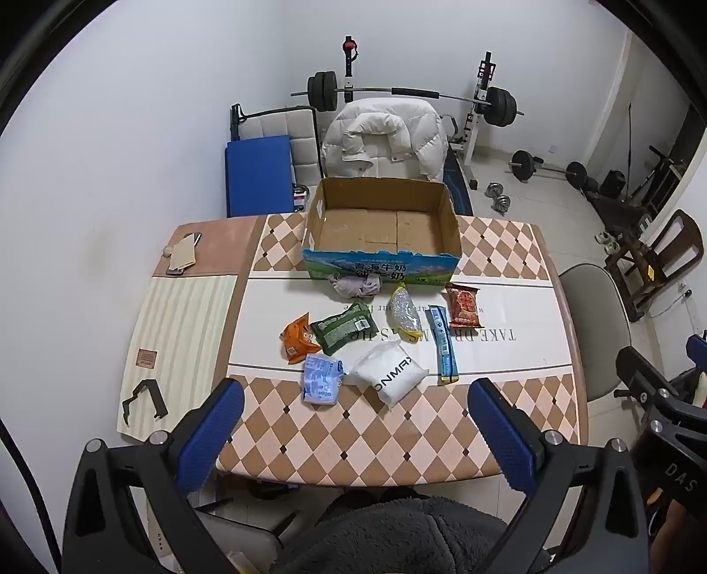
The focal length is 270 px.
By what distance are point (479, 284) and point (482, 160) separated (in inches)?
80.29

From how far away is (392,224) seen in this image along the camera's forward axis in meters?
0.700

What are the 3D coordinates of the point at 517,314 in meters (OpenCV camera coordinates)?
(0.388, 0.035, 0.569)

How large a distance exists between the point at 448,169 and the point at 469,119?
1.713 ft

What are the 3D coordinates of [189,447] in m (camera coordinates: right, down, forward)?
(-0.055, 0.049, 0.068)

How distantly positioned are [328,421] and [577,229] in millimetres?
2370

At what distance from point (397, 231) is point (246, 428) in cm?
58.7

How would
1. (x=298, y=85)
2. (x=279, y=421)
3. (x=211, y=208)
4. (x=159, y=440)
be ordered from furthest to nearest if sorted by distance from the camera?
(x=298, y=85) → (x=211, y=208) → (x=279, y=421) → (x=159, y=440)

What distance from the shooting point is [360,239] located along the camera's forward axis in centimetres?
67.6

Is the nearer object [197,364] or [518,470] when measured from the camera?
[518,470]

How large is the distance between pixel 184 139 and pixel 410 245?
838 millimetres

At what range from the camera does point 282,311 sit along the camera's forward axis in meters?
0.592

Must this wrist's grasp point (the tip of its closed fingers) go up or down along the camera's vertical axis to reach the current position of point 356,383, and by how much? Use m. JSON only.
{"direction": "down", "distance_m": 0.129}

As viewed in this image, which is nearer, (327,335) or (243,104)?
(327,335)

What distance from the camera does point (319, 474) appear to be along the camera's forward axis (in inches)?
16.78

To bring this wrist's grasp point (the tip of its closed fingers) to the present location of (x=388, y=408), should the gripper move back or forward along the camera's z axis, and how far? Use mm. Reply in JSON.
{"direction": "forward", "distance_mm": 355}

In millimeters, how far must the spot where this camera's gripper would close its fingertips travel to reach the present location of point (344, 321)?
409

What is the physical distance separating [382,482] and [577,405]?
48.6 centimetres

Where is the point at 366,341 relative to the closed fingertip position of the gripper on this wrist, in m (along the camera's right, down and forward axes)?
(0.024, 0.052, 0.423)

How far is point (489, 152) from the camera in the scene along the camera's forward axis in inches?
80.48

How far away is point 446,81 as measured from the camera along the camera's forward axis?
1.512m

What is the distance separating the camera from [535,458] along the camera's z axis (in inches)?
2.38

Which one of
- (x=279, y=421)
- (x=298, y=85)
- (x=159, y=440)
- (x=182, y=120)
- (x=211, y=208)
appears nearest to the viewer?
(x=159, y=440)

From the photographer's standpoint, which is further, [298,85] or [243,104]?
[298,85]

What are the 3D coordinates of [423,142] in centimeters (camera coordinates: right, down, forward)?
(30.7, -71.2, 105.6)

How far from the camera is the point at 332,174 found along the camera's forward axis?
1.182m

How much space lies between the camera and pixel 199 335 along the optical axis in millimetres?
566
